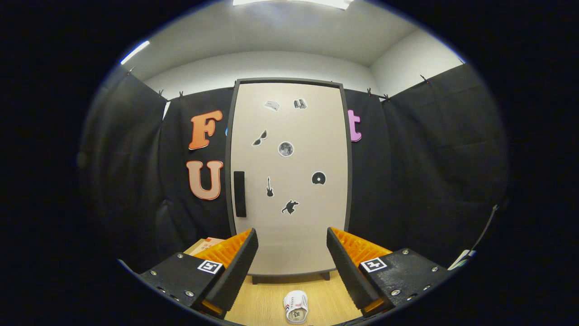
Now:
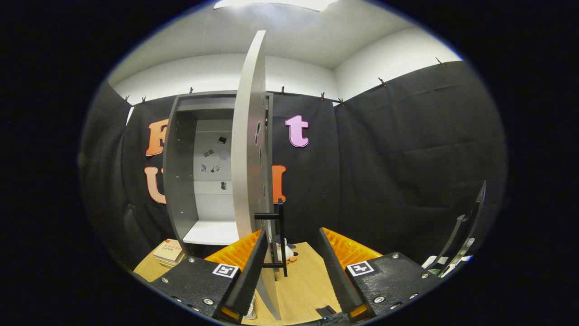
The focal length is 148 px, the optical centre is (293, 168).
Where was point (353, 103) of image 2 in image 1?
[399, 99]
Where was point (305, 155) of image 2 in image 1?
[360, 150]
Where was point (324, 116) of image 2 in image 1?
[373, 111]
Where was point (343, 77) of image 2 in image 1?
[381, 74]
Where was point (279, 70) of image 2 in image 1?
[318, 67]
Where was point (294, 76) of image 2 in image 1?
[334, 72]
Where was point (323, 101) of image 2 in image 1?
[371, 97]
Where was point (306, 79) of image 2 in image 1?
[347, 76]
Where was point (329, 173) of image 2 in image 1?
[383, 169]
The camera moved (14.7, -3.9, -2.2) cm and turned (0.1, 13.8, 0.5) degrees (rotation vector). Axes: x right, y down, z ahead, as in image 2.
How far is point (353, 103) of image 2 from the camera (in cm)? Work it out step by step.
Same point in image 1: (399, 99)
Lens distortion: too large to triangulate
Depth ≈ 109.1 cm
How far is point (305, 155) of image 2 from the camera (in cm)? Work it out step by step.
Same point in image 1: (360, 150)
Lens distortion: too large to triangulate
Depth ≈ 112.6 cm
